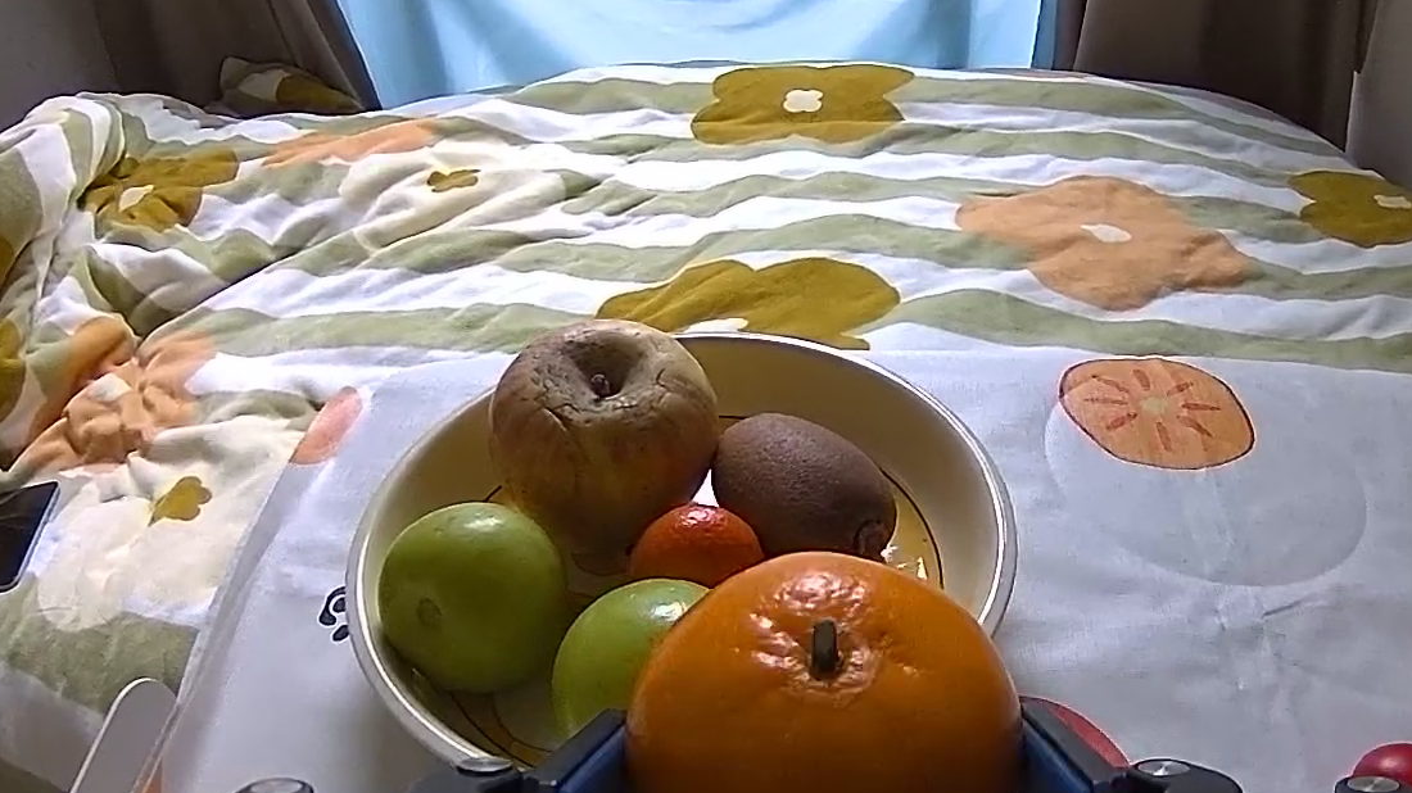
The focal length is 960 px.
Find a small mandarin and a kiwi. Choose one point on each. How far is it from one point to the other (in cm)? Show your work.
Small mandarin: pixel (698, 548), depth ≈ 25.9 cm
Kiwi: pixel (800, 483), depth ≈ 27.8 cm
Difference in the image plane ≈ 3.3 cm
Depth difference = 27.8 - 25.9 = 1.9 cm
Total distance = √(difference in the image plane² + depth difference²) = √(3.3² + 1.9²) = 3.8 cm
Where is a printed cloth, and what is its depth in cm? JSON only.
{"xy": [1229, 542], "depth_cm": 31.9}
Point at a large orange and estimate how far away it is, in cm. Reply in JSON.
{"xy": [824, 750], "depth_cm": 11.8}
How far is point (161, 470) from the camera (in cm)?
64.5
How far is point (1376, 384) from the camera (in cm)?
39.8
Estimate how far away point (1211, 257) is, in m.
0.87
